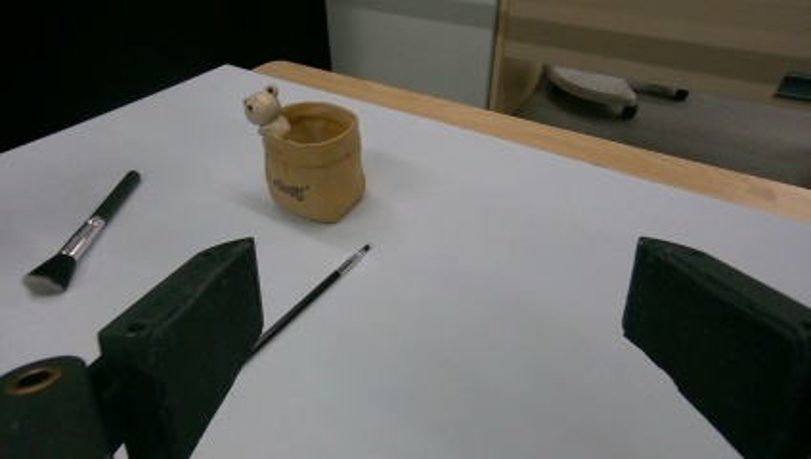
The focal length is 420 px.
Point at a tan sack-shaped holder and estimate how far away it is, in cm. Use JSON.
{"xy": [314, 167], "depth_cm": 31.3}
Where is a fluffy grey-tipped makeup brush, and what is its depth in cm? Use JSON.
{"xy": [46, 282], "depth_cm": 29.4}
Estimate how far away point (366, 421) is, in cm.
22.6
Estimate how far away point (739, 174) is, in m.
0.42
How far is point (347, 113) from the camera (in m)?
0.34
